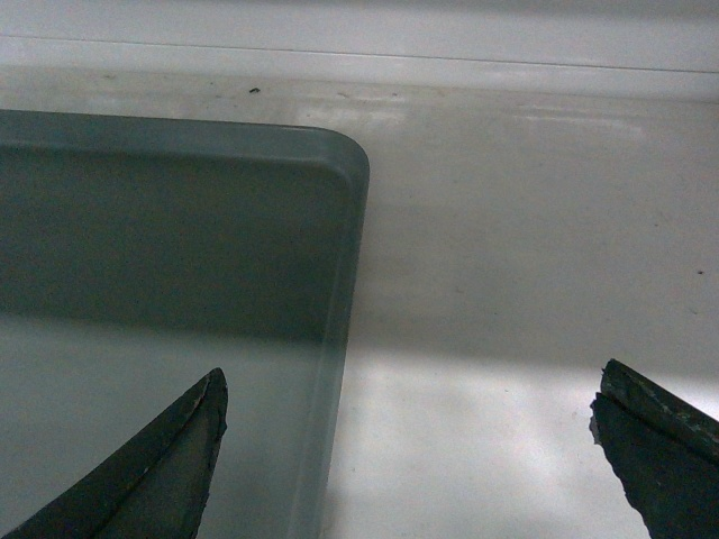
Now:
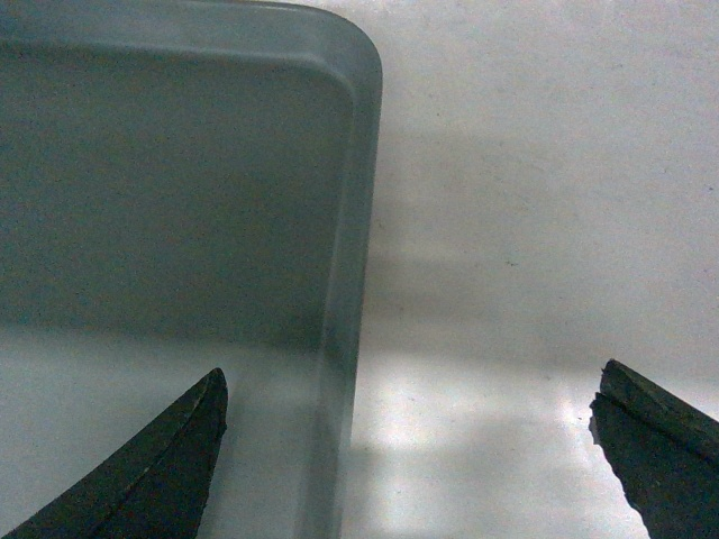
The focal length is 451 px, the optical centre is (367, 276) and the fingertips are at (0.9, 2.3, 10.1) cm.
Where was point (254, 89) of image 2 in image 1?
[281, 182]
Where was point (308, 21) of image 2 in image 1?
[321, 138]
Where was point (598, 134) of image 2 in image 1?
[524, 208]
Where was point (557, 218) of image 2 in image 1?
[493, 261]
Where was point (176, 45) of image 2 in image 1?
[230, 153]
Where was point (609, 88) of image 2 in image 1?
[533, 178]
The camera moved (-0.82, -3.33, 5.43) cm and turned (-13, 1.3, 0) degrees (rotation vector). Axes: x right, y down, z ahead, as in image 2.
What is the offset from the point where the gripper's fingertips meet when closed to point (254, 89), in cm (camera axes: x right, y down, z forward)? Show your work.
Same point in image 1: (281, 182)
Lens distortion: small
With the camera's turn undone = (281, 182) rotated by (13, -1.3, 0) degrees = (263, 67)
Disparity in y = 67 - 89 = -22 px
Pixels from centre = 67 - 276 = -209 px
Depth = (focal length * move down - pixels from centre * move ahead) / disparity = (451 * (-3.33) - (-209) * 5.43) / (-22) = (-1501.83 - (-1134.87)) / (-22) = -366.96 / (-22) = 16.7 cm
Right of the camera = (x - centre x) * depth / focal length = (254 - 367) * 16.7 / 451 = -4.2 cm
Down from the camera = (y - centre y) * depth / focal length = (89 - 276) * 16.7 / 451 = -6.9 cm
From the fingertips = (right, down, depth) - fingertips = (-4.2, -6.9, 16.7) - (0.9, 2.3, 10.1) = (-5.1, -9.2, 6.6) cm
Would closing now pinch that exact spot? no
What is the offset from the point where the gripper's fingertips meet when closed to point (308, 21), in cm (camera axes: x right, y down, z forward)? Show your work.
Same point in image 1: (321, 138)
Lens distortion: small
With the camera's turn undone = (321, 138) rotated by (13, -1.3, 0) degrees = (305, 15)
Disparity in y = 15 - 21 = -6 px, too small to triangulate
Depth by eye ~ 15.9 cm
Right of the camera = (x - centre x) * depth / focal length = (308 - 367) * 15.9 / 451 = -2.1 cm
Down from the camera = (y - centre y) * depth / focal length = (21 - 276) * 15.9 / 451 = -9.0 cm
From the fingertips = (right, down, depth) - fingertips = (-2.1, -9.0, 15.9) - (0.9, 2.3, 10.1) = (-3.0, -11.3, 5.8) cm
Would closing now pinch that exact spot? no
